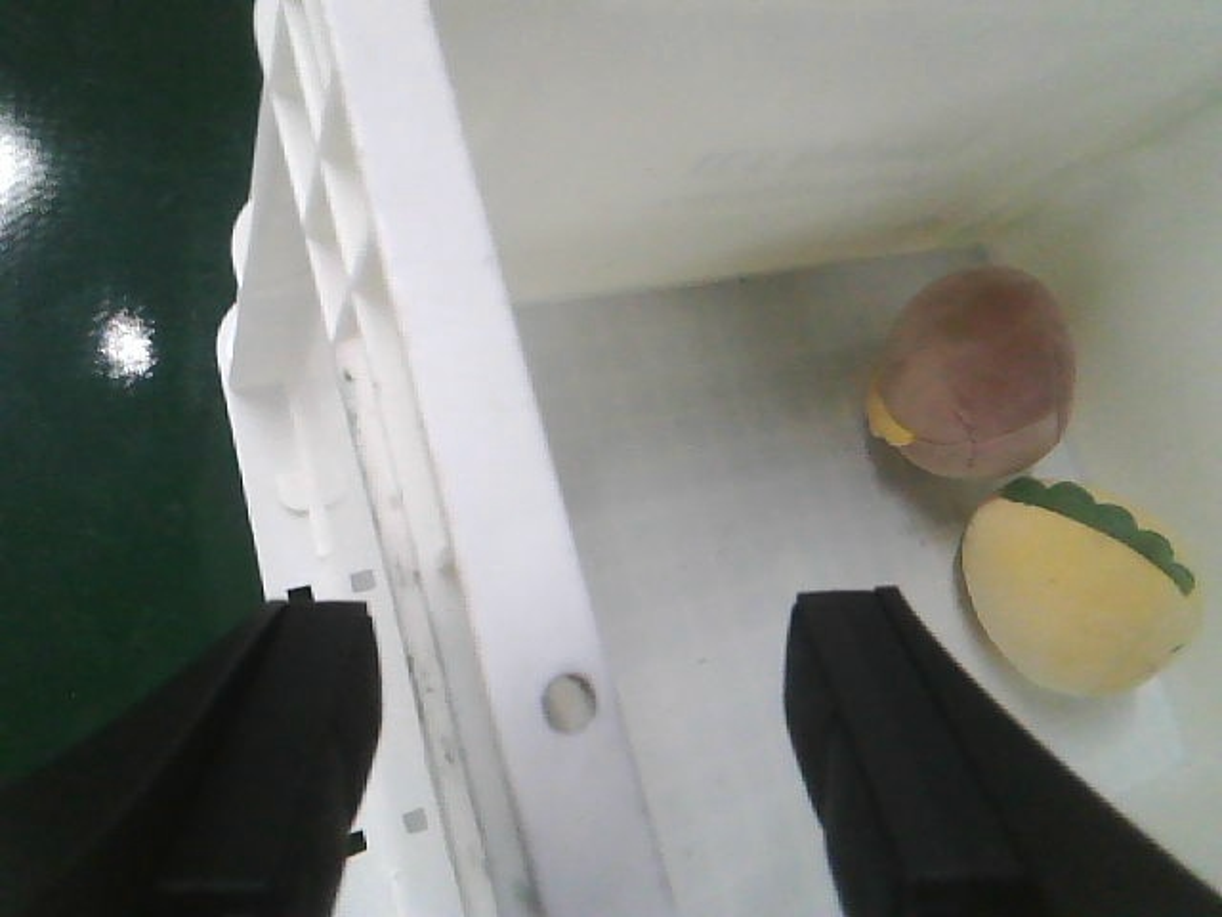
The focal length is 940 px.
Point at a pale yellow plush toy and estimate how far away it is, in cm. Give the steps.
Pixel: (1070, 600)
Edges: (1002, 657), (1138, 520)
Size in the image = √((1138 - 1002)² + (657 - 520)²) = 193 px
True size ≈ 7.1 cm
Depth = focal length × true size / size in the image = 940 × 7.1 / 193 = 34.6 cm
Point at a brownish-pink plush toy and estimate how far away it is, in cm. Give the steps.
Pixel: (976, 365)
Edges: (954, 479), (997, 265)
Size in the image = √((997 - 954)² + (479 - 265)²) = 218 px
True size ≈ 8.5 cm
Depth = focal length × true size / size in the image = 940 × 8.5 / 218 = 36.7 cm
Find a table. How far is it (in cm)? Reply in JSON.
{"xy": [94, 419], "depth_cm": 35.4}
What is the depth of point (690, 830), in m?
0.334
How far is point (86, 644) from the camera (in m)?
0.324
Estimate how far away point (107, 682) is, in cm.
32.2
